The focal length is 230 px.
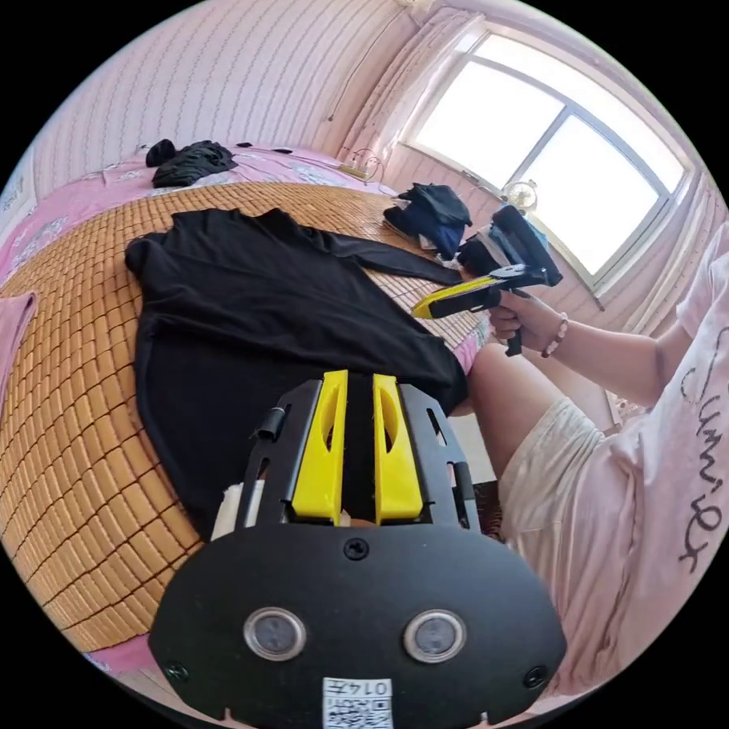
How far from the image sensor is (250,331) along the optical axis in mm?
260

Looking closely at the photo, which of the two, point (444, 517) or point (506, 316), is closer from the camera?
point (444, 517)

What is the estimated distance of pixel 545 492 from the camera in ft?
0.717

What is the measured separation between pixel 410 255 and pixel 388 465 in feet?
2.130

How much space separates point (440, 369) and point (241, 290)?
33.0 cm

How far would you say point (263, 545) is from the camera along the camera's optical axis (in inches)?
1.67

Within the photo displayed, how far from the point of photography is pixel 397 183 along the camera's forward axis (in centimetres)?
163.6

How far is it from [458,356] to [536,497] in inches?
11.78

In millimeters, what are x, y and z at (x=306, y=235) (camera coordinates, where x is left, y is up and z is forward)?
(125, 279, 434)

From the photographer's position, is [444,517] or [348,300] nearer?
[444,517]

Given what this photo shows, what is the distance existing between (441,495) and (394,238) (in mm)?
761

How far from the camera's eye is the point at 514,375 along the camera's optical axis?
0.397m

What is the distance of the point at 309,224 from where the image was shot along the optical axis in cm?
51.2

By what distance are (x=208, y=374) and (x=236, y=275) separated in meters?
0.181

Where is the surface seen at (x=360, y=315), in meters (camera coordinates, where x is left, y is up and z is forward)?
(0.006, 0.079, 0.361)

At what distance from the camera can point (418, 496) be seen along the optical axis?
62mm

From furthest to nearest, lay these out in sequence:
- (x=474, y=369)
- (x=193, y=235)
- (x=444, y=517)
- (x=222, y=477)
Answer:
(x=474, y=369) > (x=193, y=235) > (x=222, y=477) > (x=444, y=517)

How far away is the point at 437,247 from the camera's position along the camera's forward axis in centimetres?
67.0

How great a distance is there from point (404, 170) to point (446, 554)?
7.612 feet

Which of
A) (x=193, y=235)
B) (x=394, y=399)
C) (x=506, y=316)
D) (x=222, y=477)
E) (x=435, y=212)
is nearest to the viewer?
(x=394, y=399)

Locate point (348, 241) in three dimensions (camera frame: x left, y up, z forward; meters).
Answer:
(0.040, 0.299, 0.506)

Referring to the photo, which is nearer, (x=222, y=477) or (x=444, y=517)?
(x=444, y=517)

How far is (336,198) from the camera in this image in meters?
0.716
